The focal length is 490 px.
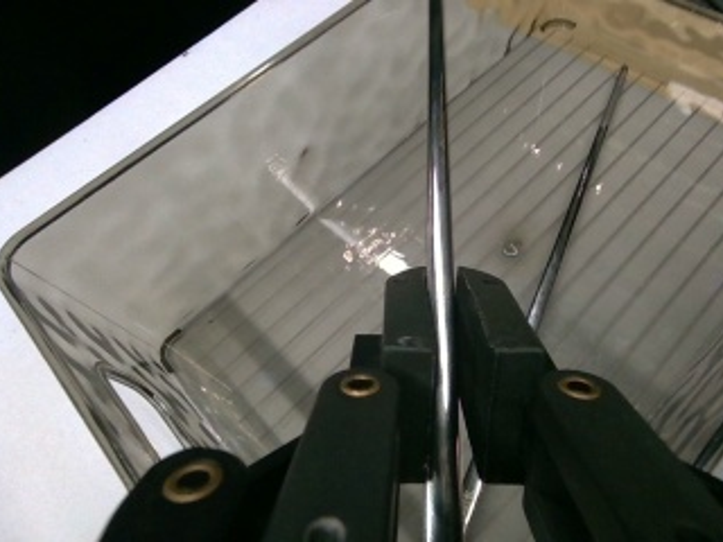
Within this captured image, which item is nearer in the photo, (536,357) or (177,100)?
(536,357)

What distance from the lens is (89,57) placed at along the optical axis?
0.321 meters

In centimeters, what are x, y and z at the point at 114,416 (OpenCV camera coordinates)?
(-5.7, 3.4, 11.7)

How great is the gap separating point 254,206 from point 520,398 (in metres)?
0.141

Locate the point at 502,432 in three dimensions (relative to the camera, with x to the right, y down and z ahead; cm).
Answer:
(2.2, 2.5, 7.4)

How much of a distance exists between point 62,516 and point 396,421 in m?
0.172

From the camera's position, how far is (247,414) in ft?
0.595

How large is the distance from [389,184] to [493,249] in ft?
0.181

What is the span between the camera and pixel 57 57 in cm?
31.4

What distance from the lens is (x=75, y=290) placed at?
155 millimetres

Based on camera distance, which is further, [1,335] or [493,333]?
[1,335]

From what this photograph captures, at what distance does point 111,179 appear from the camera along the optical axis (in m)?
0.145

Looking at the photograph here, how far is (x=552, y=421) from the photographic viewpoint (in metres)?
0.062

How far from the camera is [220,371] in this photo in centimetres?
19.1

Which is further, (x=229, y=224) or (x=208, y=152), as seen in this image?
(x=229, y=224)

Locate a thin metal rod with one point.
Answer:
(437, 170)

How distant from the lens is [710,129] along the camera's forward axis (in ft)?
0.664

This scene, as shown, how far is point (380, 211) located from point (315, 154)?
0.120ft
